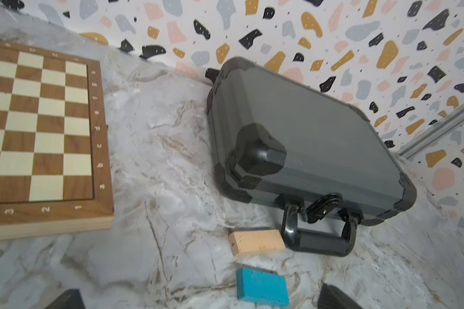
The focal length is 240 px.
Prompt: In this wrist-cam shot, is the blue block at (263,288) on the left or the right side of the fingers?
Response: right

Prompt: Does the wooden checkered chessboard box at (34,183) lie on the left-hand or right-hand side of the gripper?
Response: left

Prompt: Tell me whether the jaws would still fall short of the small wooden block at (258,242) once pushed 0.4 metres along their axis.
Response: no

Prompt: What is the distance between the camera and the wooden checkered chessboard box at (34,183)? Report lengths in m.
Response: about 0.221 metres

Prompt: To grab the small wooden block at (258,242), do I steer left or right?
Response: right

